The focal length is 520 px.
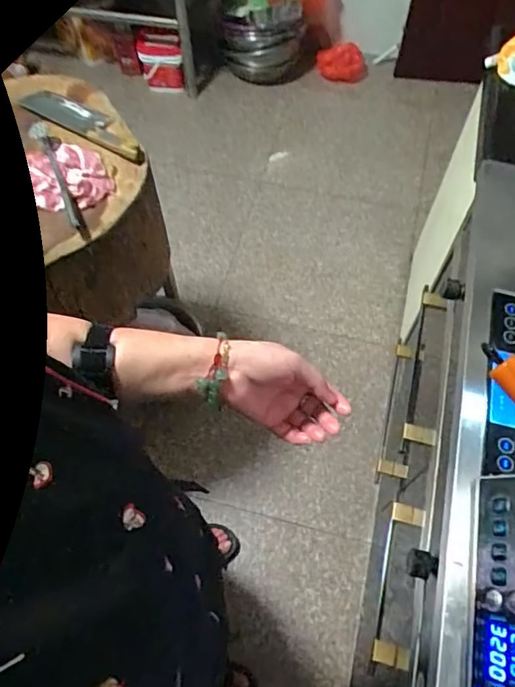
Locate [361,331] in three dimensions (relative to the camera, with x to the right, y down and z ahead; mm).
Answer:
(334, -39, 1668)

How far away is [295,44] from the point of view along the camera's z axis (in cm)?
213.1

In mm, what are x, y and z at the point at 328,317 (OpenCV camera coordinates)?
(234, -85, 1710)

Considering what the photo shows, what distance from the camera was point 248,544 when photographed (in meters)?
1.361

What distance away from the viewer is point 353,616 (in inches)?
50.24

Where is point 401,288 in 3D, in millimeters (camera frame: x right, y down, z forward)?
(482, -186, 1748)

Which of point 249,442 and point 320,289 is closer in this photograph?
point 249,442

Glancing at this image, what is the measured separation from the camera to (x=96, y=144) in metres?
0.948

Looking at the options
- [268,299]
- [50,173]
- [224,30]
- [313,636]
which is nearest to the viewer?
[50,173]

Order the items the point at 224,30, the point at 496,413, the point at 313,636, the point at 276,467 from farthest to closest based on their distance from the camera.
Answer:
the point at 224,30 > the point at 276,467 > the point at 313,636 > the point at 496,413

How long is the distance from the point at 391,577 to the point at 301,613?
0.240m

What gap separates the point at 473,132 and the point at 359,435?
867 mm

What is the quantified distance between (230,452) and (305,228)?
913 millimetres

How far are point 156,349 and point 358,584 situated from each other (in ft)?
3.516

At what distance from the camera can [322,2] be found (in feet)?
7.803

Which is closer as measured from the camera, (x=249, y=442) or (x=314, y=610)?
(x=314, y=610)

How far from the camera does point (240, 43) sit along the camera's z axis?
2294mm

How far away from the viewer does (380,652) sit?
82.2cm

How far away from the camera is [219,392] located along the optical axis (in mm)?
489

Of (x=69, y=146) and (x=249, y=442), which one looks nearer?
(x=69, y=146)

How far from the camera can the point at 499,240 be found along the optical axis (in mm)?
1022

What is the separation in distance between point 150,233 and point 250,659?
1.011 meters

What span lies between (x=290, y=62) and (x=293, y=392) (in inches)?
82.10
